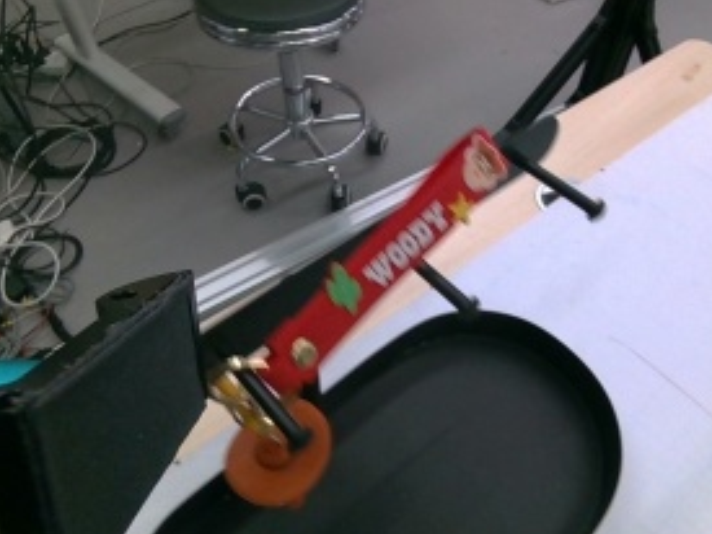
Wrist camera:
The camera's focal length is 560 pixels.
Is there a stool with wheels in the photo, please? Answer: Yes, there is a stool with wheels on the floor in the background.
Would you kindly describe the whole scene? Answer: A red strap with lettering and small decorations hangs across black pegs, with an orange rubbery-looking piece and gold-coloured metal hardware at its lower end. Below it is a black tray on a work surface that is partly pale and partly light wood. In the background, a wheeled stool stands on a grey floor, with a tangle of cables off to the left.
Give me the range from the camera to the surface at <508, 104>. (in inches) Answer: 60.8 inches
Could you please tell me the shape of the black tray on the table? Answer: The black tray appears to be an elongated oval with rounded ends.
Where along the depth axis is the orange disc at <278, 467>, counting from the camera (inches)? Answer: 8.4 inches
